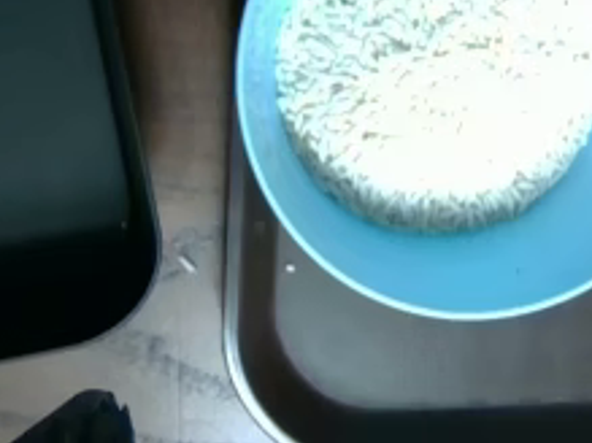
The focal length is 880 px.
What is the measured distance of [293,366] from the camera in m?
0.270

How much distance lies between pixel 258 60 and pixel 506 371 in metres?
0.133

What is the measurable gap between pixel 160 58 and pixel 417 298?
3.76 inches

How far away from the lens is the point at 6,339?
227 millimetres

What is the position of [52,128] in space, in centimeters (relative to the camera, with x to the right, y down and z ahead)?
(-6.5, -2.6, 24.3)

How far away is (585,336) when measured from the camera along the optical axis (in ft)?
0.912

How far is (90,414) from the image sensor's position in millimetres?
89

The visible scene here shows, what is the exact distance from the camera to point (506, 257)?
0.779 ft

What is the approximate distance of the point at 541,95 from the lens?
0.243 m

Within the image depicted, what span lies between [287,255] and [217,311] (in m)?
0.027

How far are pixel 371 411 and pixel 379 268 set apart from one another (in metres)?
0.068

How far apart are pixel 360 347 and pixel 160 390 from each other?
6.0 centimetres

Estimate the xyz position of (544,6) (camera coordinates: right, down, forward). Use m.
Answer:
(0.070, -0.060, 0.236)

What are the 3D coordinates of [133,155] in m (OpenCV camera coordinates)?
(-0.042, -0.018, 0.237)

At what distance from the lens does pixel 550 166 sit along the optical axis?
248 millimetres

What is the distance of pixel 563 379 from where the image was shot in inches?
11.08

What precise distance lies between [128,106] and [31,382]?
0.286ft

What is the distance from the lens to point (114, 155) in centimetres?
24.6
